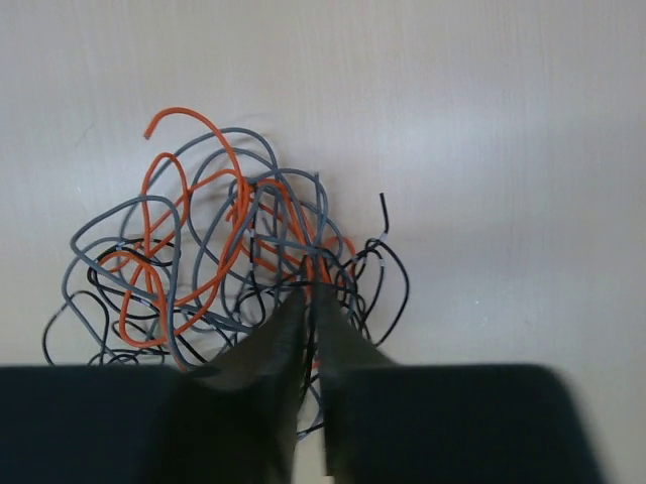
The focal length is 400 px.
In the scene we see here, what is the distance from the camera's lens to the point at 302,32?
6.86 inches

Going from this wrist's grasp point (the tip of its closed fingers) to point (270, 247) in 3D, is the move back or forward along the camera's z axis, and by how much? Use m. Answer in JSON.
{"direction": "forward", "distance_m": 0.034}

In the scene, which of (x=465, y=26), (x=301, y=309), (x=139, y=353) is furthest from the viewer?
(x=139, y=353)

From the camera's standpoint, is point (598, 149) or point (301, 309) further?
point (598, 149)

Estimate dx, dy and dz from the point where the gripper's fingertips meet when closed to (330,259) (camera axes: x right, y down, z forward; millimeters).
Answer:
(8, -13, 32)

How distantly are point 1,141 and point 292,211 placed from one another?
14.0 cm

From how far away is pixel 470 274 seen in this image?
0.19 metres

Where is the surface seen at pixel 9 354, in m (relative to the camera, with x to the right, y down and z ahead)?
(-0.160, 0.056, 0.200)

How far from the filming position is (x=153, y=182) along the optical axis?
0.18 meters

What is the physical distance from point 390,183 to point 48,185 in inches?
6.32

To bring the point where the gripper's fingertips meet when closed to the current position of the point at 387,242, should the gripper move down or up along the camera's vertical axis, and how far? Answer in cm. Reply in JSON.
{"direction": "up", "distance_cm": 2.0}

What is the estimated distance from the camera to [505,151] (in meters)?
0.18

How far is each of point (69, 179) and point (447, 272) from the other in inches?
7.23

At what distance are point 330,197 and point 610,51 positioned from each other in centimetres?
13.7

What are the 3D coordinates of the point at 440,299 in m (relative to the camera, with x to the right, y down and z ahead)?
(0.055, 0.026, 0.190)

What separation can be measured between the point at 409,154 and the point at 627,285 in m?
0.12

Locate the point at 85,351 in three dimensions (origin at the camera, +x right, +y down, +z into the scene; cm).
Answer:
(-12.0, 5.4, 19.8)

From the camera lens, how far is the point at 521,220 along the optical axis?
0.18 m

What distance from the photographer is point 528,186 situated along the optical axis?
0.18 metres

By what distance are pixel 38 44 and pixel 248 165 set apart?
108 mm

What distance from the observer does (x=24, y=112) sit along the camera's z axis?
7.16 inches

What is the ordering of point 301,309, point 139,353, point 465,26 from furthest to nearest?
point 139,353 > point 465,26 > point 301,309

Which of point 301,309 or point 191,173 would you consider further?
point 191,173

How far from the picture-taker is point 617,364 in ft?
0.63

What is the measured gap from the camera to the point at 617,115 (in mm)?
176

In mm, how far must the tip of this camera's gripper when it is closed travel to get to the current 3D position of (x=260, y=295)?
48
